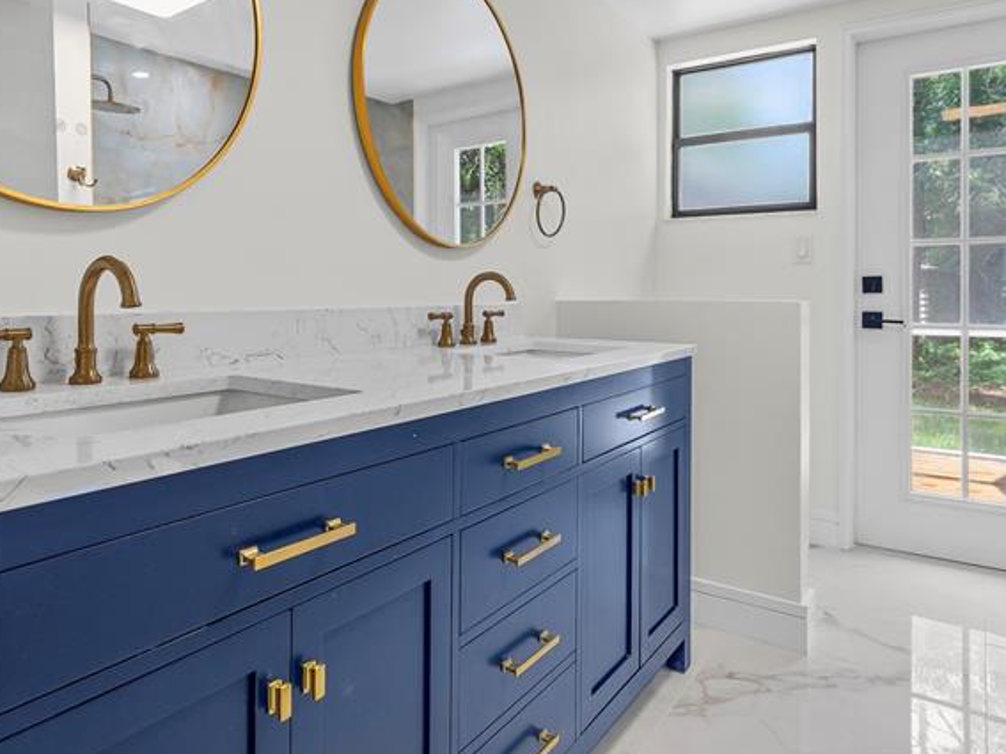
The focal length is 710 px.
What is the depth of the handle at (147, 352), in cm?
118.2
